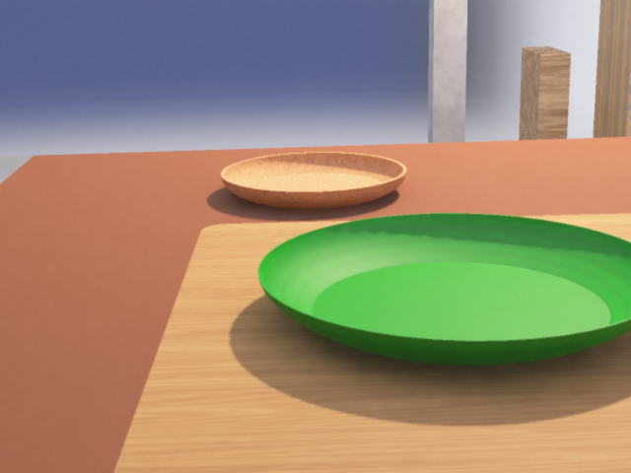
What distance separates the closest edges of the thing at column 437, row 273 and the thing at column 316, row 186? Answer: 108 mm
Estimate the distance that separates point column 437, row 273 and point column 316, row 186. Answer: 242 mm
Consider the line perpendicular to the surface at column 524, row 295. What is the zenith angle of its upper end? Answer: 0°
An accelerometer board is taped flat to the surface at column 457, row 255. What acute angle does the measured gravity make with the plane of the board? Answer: 62°
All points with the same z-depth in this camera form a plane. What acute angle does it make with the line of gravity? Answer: 16°
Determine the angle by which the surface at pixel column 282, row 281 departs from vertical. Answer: 52°
